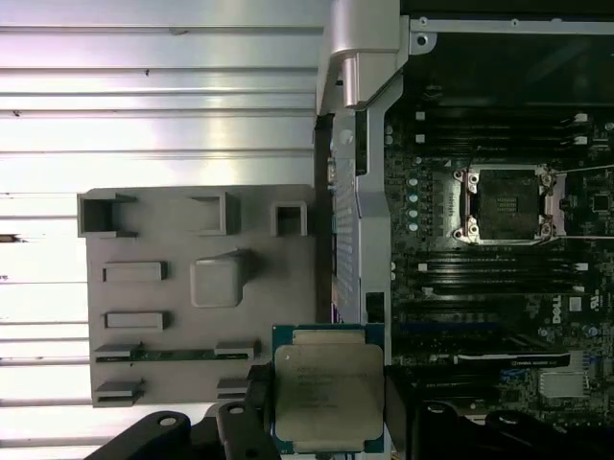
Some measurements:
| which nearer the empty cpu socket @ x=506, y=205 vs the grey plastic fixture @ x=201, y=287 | The grey plastic fixture. |
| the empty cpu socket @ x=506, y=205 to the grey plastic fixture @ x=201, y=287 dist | 28.7cm. |
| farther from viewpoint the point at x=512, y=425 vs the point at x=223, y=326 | The point at x=223, y=326. |
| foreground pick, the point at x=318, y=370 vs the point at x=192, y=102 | The point at x=318, y=370. |
